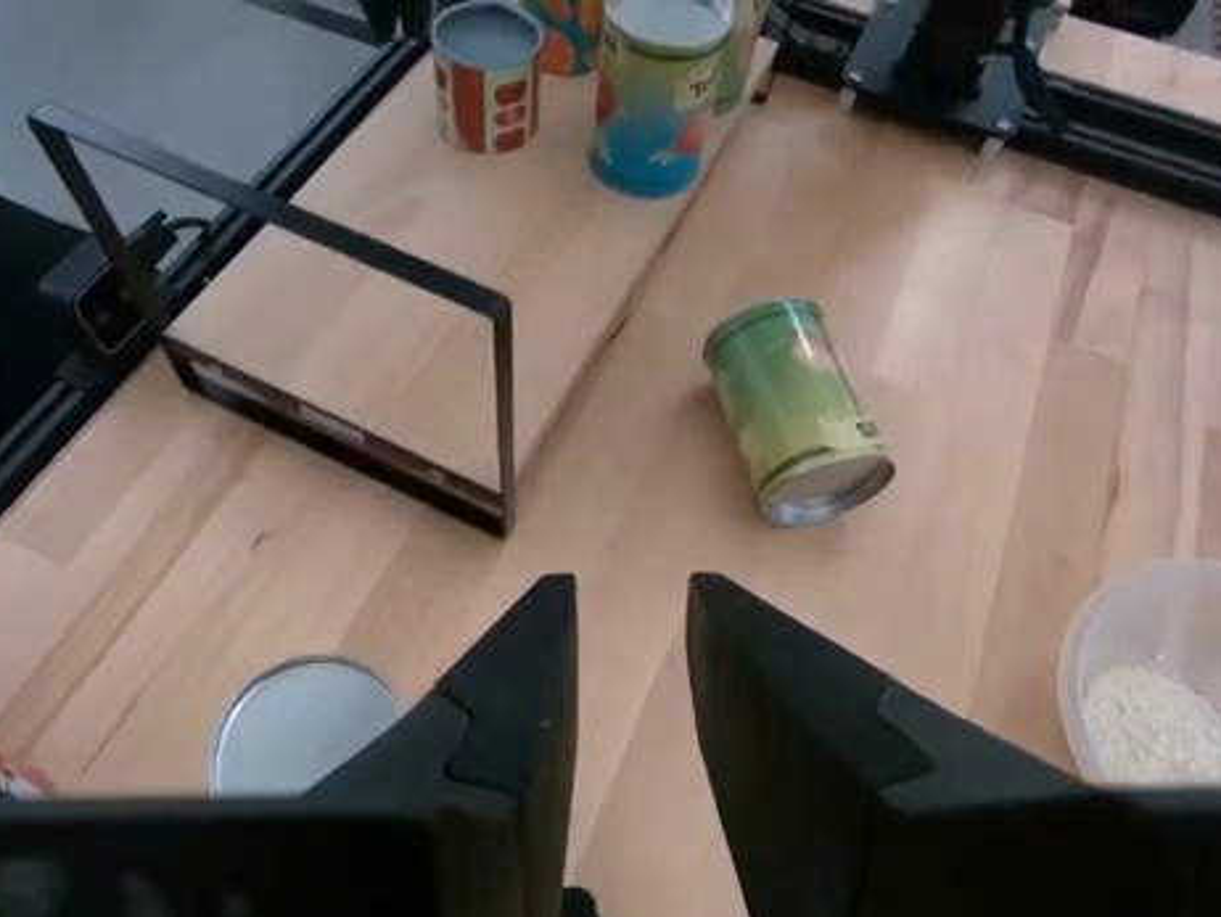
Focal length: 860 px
The green-labelled can at (810, 440) is approximately 6.1 cm in width.
From the lens, the green-labelled can at (810, 440) is about 40.0 cm away.
The estimated length of the green-labelled can at (810, 440) is 11.6 cm.
